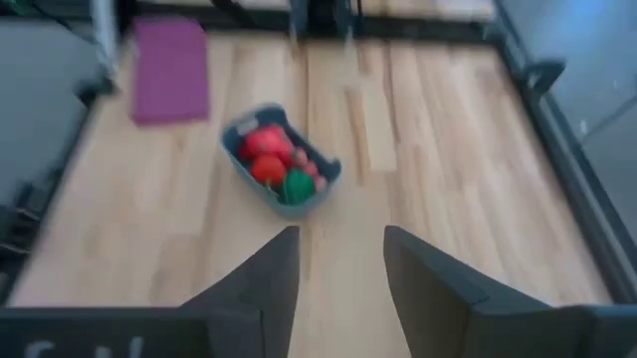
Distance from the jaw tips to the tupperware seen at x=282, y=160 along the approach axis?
12.5 in

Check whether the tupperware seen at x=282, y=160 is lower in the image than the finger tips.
no

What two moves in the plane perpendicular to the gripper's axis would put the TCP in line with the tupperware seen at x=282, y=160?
left: 2.2 in, down: 2.7 in

